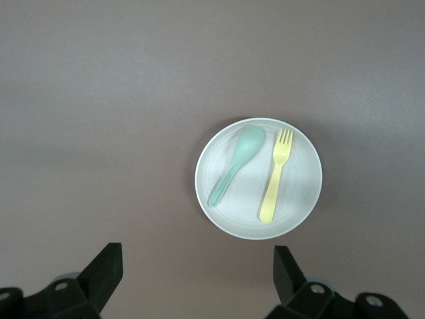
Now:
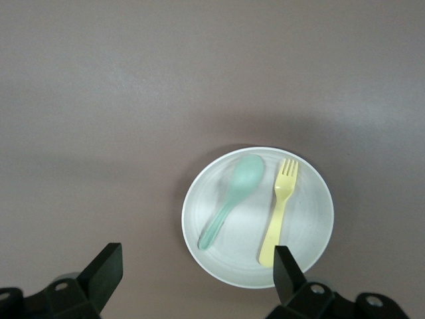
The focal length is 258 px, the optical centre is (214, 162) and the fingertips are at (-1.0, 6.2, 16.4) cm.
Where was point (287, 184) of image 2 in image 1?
[284, 151]
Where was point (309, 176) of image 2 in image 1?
[302, 144]
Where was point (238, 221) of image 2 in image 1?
[242, 183]
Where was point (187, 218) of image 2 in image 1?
[199, 180]
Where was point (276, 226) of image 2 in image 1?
[274, 187]
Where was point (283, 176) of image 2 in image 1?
[280, 144]
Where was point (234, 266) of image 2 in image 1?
[238, 222]
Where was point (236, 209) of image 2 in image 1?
[240, 172]
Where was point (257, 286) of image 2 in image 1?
[258, 238]
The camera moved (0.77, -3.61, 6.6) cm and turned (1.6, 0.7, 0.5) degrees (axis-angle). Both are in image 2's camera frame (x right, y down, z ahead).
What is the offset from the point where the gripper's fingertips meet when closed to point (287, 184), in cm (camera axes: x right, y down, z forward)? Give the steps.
Match in image 1: (284, 151)
Lens distortion: small
Corrected for the turn = (284, 151) rotated by (-1.6, -0.7, -0.5) degrees = (281, 158)
Shift in y = 158 − 184 = -26 px
Pixels from centre = 158 − 162 = -4 px
Depth = (focal length × move down − pixels from centre × move ahead) ÷ shift = (258 × (-3.61) − (-4) × 6.6) ÷ (-26) = (-931.38 − (-26.4)) ÷ (-26) = -904.98 ÷ (-26) = 34.8 cm
Right of the camera = (x − centre x) × depth ÷ focal length = (287 − 214) × 34.8 ÷ 258 = 9.8 cm
Down from the camera = (y − centre y) × depth ÷ focal length = (184 − 162) × 34.8 ÷ 258 = 3.0 cm
Offset = (right, down, depth) − fingertips = (9.8, 3.0, 34.8) − (-1.0, 6.2, 16.4) = (10.8, -3.2, 18.4) cm
Between the fingers? no
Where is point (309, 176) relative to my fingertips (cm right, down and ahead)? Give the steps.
Match in image 1: (302, 144)
Lens distortion: small
Corrected for the turn = (302, 144) rotated by (-1.6, -0.7, -0.5) degrees = (298, 151)
Shift in y = 151 − 176 = -25 px
Pixels from centre = 151 − 162 = -11 px
Depth = (focal length × move down − pixels from centre × move ahead) ÷ shift = (258 × (-3.61) − (-11) × 6.6) ÷ (-25) = (-931.38 − (-72.6)) ÷ (-25) = -858.78 ÷ (-25) = 34.4 cm
Right of the camera = (x − centre x) × depth ÷ focal length = (309 − 214) × 34.4 ÷ 258 = 12.7 cm
Down from the camera = (y − centre y) × depth ÷ focal length = (176 − 162) × 34.4 ÷ 258 = 1.9 cm
Offset = (right, down, depth) − fingertips = (12.7, 1.9, 34.4) − (-1.0, 6.2, 16.4) = (13.7, -4.3, 18.0) cm
Between the fingers? no
